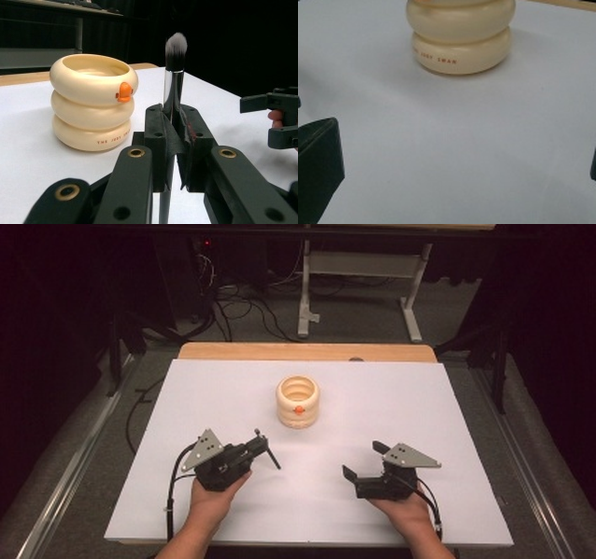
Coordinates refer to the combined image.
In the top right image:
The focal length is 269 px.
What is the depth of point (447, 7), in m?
0.213
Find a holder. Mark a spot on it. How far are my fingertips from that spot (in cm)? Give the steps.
Where the fingertips would meet: at (466, 137), depth ≈ 11.2 cm
Holder: at (460, 23), depth ≈ 21.7 cm
Forward = object depth - fingertip depth = 21.7 - 11.2 = 10.5 cm
Right of the fingertips ≈ 0.4 cm
Down from the fingertips ≈ -8.6 cm
Total distance = sqrt(forward^2 + right^2 + down^2) = sqrt(10.5^2 + 0.4^2 + (-8.6)^2) = 13.6 cm
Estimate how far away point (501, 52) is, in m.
0.250
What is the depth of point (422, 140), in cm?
19.8
